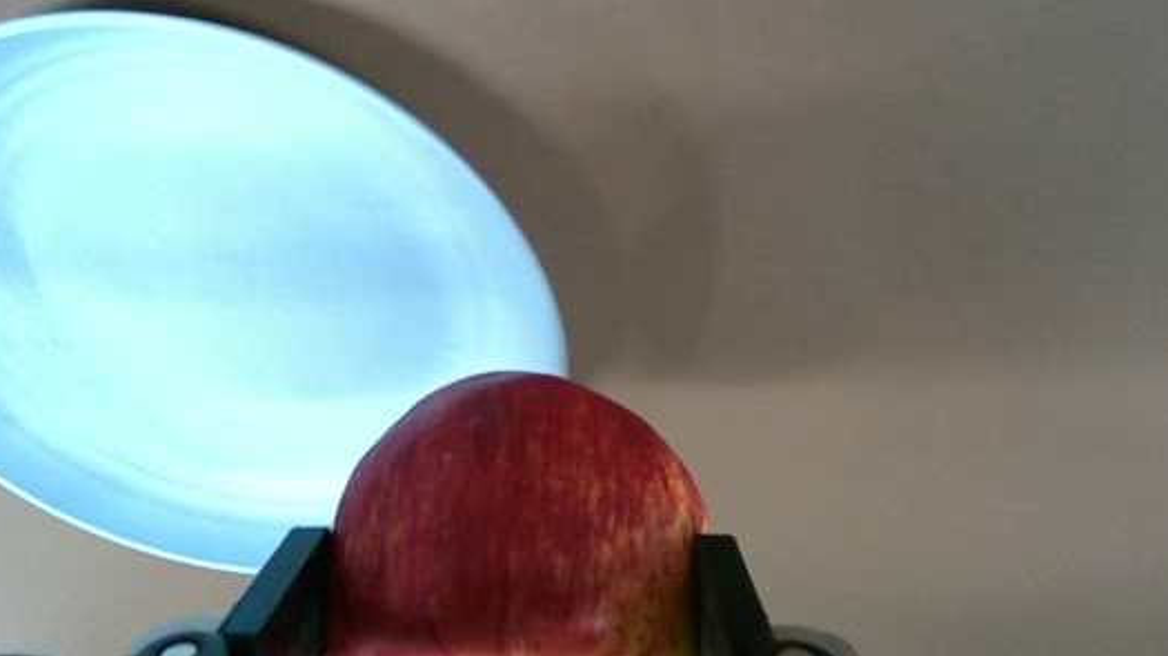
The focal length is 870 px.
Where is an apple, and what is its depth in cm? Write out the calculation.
Position in the image: (517, 574)
Edges: (331, 564), (694, 584)
Size in the image = sqrt((694 - 331)^2 + (584 - 564)^2) = 364 px
Actual size: about 6.1 cm
Depth = focal length * actual size / size in the image = 870 * 6.1 / 364 = 14.6 cm
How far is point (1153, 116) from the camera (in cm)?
21.5
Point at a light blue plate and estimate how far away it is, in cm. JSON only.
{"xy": [181, 290], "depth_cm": 25.6}
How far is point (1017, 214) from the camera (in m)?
0.233
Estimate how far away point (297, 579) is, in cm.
13.7
